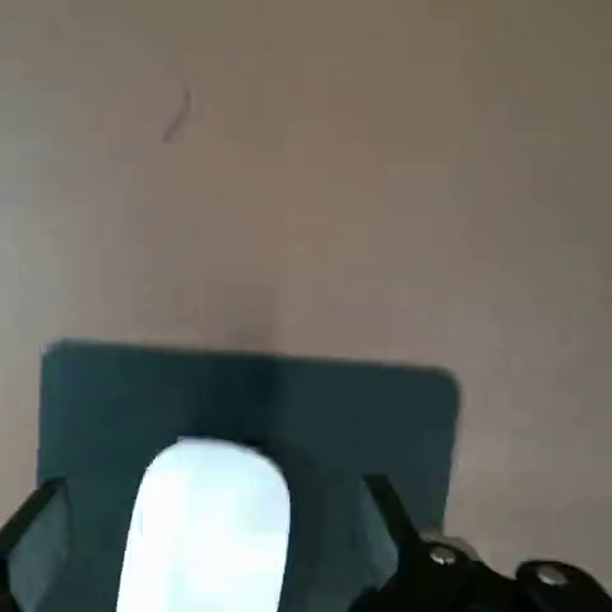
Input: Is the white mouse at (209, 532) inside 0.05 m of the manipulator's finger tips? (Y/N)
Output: Y.
